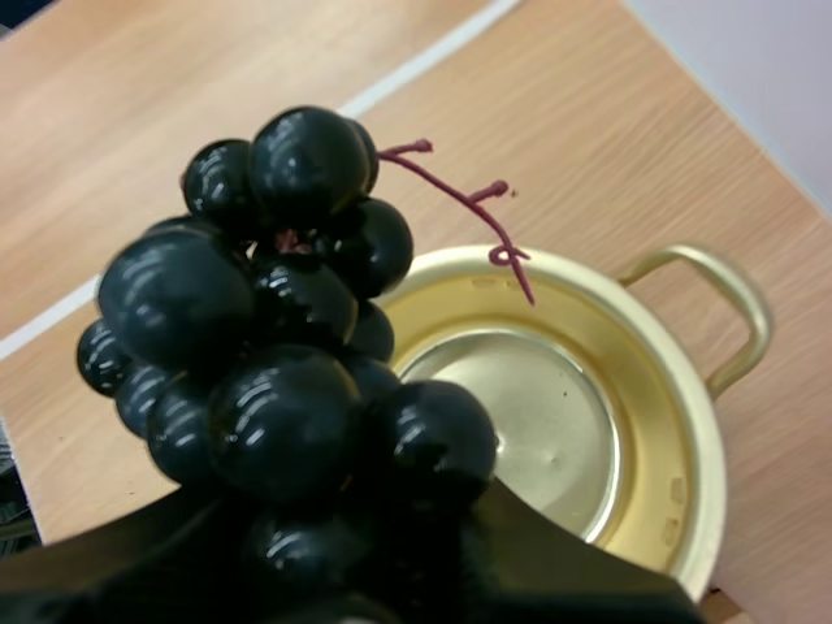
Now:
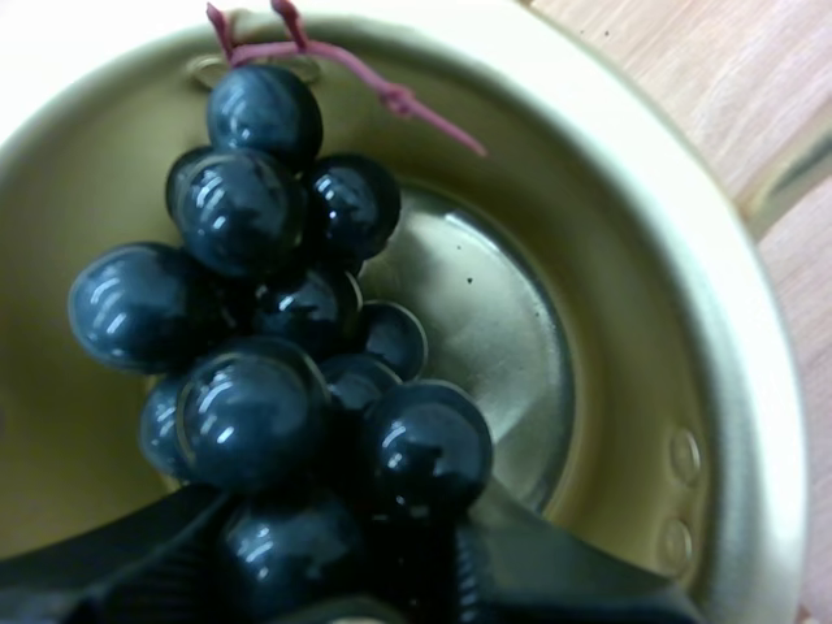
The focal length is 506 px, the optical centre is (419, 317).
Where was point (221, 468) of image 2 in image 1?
on the gripper
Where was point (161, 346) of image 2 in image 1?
on the gripper
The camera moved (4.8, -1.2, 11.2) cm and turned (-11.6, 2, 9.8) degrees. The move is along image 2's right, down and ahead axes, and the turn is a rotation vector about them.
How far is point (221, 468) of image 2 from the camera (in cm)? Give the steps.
Match in image 1: it moves with the camera, so can't triangulate
Depth by eye ≈ 7.3 cm
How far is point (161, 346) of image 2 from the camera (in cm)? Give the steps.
Match in image 1: it moves with the camera, so can't triangulate
Depth by eye ≈ 8.3 cm
